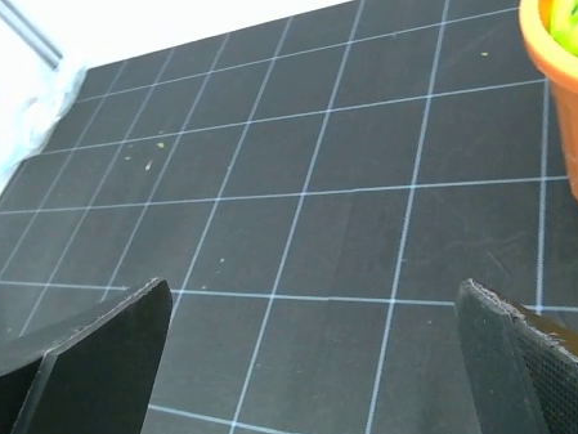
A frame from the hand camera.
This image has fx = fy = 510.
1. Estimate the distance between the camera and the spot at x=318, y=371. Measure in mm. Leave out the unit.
375
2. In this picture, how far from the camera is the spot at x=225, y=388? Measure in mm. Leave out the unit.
406
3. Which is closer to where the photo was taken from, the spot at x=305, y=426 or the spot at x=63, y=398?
spot at x=63, y=398
